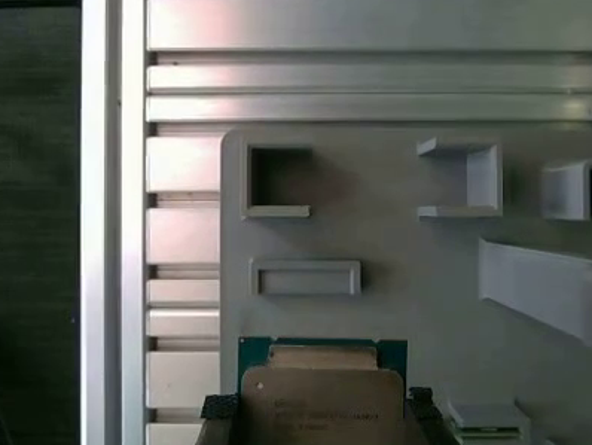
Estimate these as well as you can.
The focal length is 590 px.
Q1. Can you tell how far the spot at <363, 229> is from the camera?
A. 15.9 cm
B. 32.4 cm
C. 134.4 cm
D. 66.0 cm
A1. B

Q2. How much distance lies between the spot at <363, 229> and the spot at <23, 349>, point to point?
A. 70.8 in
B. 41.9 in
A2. B

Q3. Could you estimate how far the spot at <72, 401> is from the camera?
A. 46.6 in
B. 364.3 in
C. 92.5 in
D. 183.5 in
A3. A

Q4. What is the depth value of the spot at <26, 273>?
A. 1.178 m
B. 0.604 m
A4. A

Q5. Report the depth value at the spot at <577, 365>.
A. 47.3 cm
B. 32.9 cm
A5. B

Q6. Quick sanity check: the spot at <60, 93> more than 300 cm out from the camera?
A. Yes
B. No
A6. B

